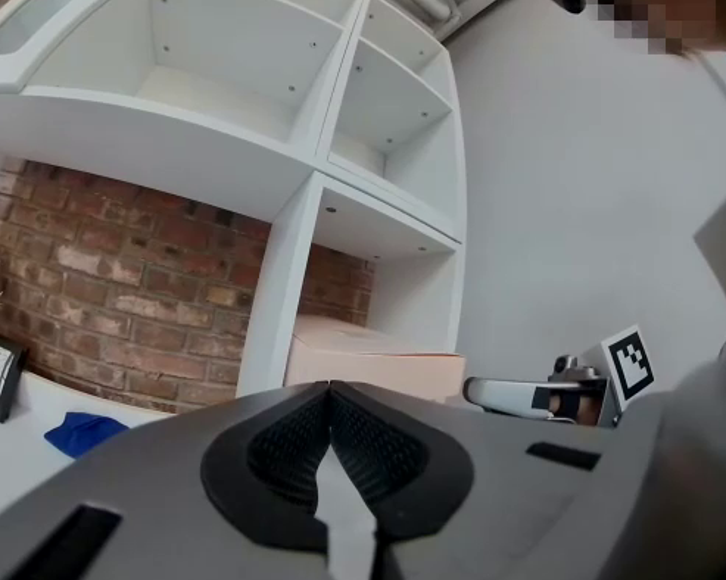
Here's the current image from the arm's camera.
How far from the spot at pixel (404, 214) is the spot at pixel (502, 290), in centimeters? 46.4 centimeters
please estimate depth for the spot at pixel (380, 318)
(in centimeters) 49.6 centimeters
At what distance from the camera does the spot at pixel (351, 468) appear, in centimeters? 8.7 centimeters
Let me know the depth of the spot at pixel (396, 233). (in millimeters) 339 millimeters
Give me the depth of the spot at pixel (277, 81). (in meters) 0.356 meters
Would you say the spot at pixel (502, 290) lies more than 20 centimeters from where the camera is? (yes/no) yes
